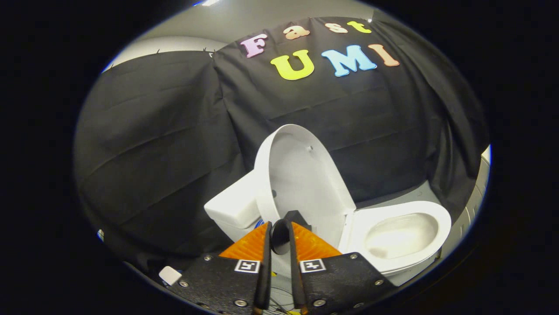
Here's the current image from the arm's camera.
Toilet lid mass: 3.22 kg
Operator: How far away does the cistern @ (x=233, y=205) sit from the point where this was shot? Measure in cm.
Robot: Looks like 18.8 centimetres.
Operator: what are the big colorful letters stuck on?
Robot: The black curtain
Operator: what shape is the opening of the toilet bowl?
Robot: Roughly oval
Operator: Distance between the point at (x=343, y=172) and the point at (x=374, y=174) please
Measure in cm.
Robot: My estimate is 24.2 centimetres.
Operator: Distance between the cistern @ (x=233, y=205) and the point at (x=368, y=213) please
Measure in cm.
Robot: That's roughly 44.0 centimetres.
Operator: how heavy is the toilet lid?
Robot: 3.22 kg
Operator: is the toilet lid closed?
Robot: No, the lid is up.
